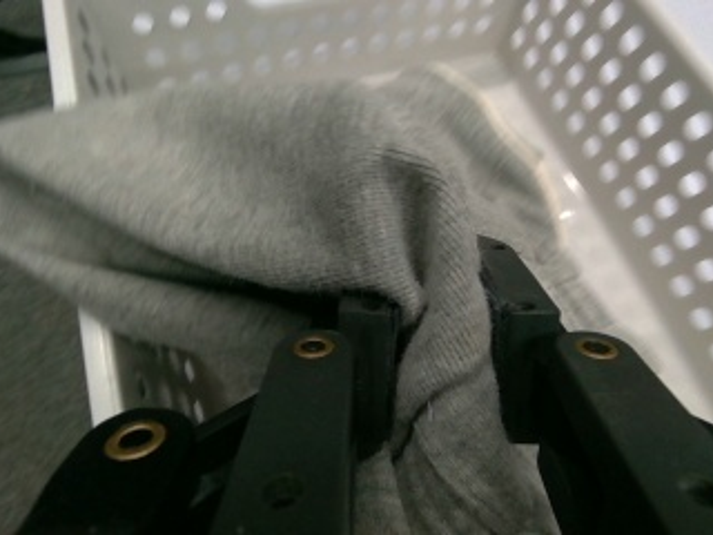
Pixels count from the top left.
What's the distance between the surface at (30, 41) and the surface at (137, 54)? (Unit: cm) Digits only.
136.5
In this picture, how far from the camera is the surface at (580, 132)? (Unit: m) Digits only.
0.228
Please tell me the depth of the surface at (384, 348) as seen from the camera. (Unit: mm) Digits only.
83
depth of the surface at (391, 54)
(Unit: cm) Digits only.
26.0
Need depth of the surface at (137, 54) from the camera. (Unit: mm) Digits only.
223
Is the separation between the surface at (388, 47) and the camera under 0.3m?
yep
